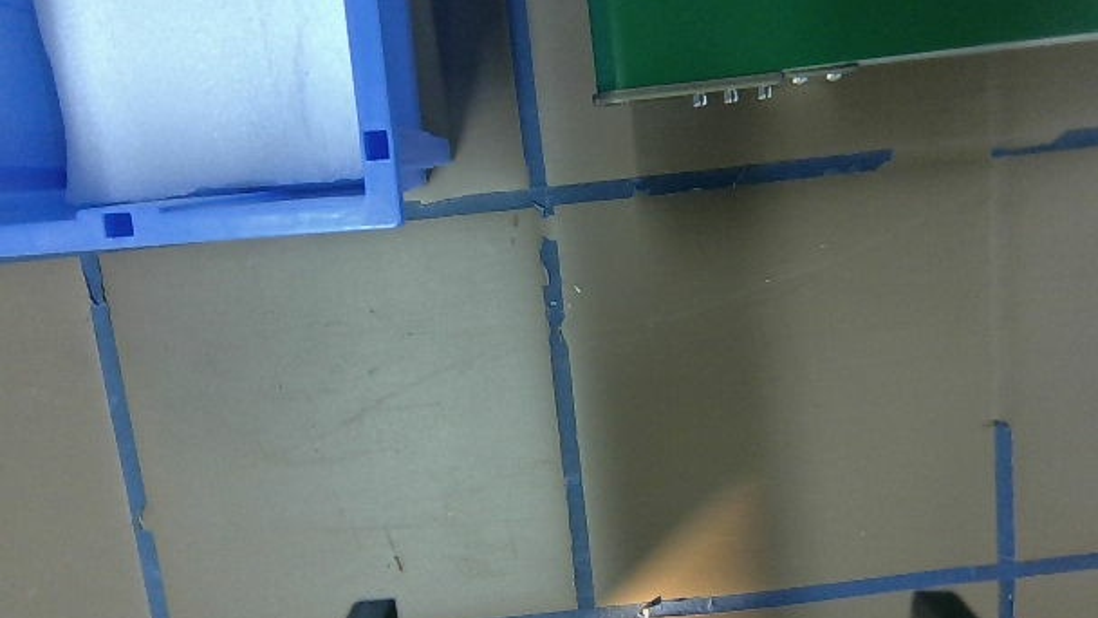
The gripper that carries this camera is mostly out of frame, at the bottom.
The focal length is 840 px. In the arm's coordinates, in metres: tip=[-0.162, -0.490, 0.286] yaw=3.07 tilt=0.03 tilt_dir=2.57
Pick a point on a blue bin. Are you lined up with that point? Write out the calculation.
Blue bin: at (183, 223)
Where the gripper would land: (596, 353)
Offset right in the image ≈ -0.149 m
Offset up in the image ≈ 0.076 m
Image right, in the arm's axes = (cos(yaw), sin(yaw)) = (cos(3.07), sin(3.07)) = (-0.997, 0.072)
Image up, in the arm's axes = (-sin(yaw), cos(yaw)) = (-0.072, -0.997)
Move = offset right × image right + offset up × image up = -0.149 × (-0.997, 0.072) + 0.076 × (-0.072, -0.997) = (0.143, -0.086) m
Goal = tip + move = (-0.162, -0.490) + (0.143, -0.086) = (-0.019, -0.576) m
Length of the move = √(0.143² + (-0.086)²) = 0.167 m
Lined up (within 0.02 m)? 0.167 ≥ 0.02, so no
